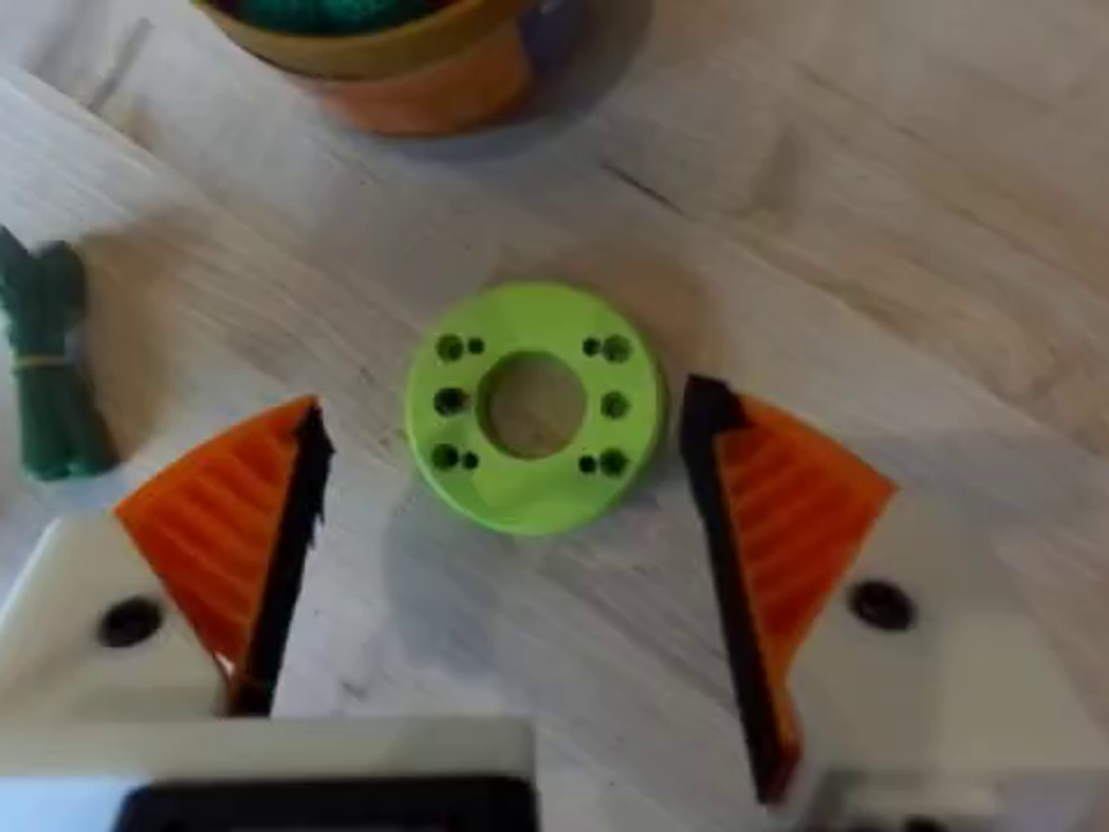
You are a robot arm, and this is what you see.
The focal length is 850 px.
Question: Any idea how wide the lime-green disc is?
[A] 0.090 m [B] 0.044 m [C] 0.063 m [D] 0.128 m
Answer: A

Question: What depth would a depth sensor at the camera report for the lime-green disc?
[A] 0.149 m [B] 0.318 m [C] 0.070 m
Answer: B

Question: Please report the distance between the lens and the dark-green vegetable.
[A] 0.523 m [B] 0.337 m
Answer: B

